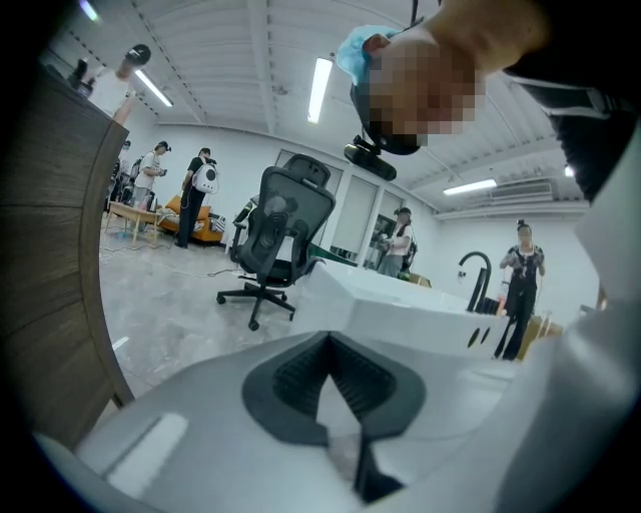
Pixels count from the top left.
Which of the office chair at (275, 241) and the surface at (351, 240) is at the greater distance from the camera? I'd go with the surface at (351, 240).
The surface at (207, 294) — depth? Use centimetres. The depth is 103.1cm.
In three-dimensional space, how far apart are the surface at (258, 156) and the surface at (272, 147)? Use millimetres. Somewhere around 376mm.
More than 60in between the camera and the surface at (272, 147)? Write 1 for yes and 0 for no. 1
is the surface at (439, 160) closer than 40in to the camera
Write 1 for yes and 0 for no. 0
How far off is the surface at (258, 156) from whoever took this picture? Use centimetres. The depth is 282.6cm.
